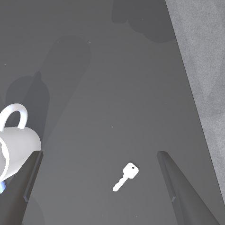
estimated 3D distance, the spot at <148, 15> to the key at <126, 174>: 27.5 centimetres
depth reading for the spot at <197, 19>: 123.1 centimetres
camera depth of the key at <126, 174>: 29.4 centimetres
